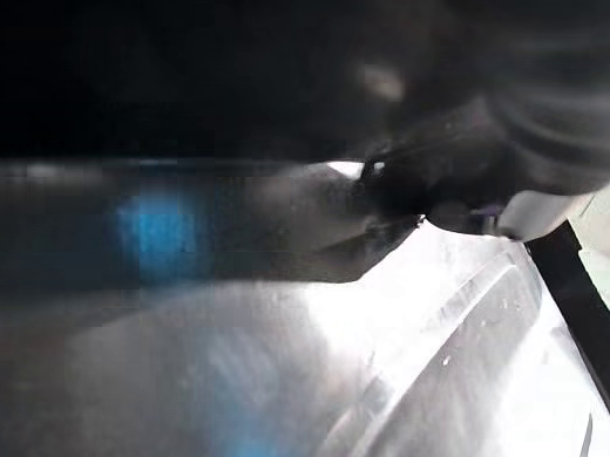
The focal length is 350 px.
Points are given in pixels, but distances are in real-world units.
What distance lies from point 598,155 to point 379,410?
7.2 centimetres

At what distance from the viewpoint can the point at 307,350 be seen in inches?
2.97

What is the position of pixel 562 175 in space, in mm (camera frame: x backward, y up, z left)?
(-76, 11, -54)

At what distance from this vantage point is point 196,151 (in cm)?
6.8

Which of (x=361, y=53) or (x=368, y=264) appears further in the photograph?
(x=368, y=264)

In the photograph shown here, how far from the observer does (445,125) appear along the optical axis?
7.8cm

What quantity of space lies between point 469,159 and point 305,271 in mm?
46

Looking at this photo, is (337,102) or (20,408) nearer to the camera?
(20,408)

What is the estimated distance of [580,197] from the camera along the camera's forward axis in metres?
0.079

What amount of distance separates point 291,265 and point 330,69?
1.56 inches

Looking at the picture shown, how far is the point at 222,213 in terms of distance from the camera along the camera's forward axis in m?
0.070

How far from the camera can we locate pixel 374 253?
95 millimetres

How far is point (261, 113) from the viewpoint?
6.7cm

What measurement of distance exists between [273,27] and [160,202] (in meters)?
0.034

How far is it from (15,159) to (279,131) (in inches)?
1.71

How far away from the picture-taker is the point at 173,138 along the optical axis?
0.207 feet

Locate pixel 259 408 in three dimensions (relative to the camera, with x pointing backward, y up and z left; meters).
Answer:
(-0.064, -0.033, 0.008)

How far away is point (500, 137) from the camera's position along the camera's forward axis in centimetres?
7.6

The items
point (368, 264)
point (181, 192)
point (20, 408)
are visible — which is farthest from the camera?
point (368, 264)

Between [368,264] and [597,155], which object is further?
[368,264]

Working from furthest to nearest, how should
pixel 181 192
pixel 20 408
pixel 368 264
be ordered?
pixel 368 264 > pixel 181 192 > pixel 20 408

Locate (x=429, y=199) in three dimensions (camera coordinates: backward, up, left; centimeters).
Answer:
(-9.8, 0.8, -3.4)

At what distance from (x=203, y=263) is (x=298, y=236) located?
2.3cm
